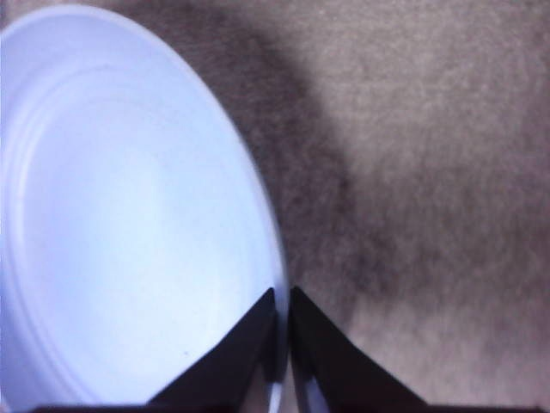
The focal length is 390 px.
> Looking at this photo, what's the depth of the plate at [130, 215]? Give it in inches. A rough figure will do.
6
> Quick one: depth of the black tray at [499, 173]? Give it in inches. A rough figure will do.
Not found
